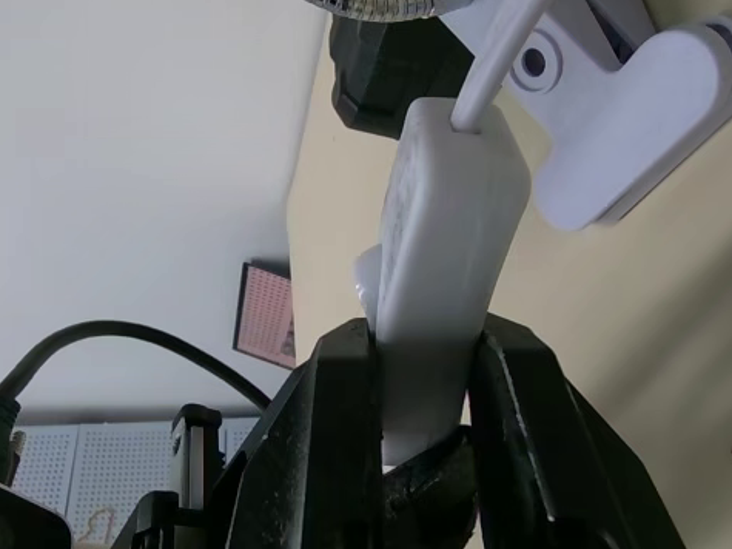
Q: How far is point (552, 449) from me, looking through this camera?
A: 6 centimeters
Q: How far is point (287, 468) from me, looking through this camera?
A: 6 centimeters
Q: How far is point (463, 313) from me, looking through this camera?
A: 8 centimeters
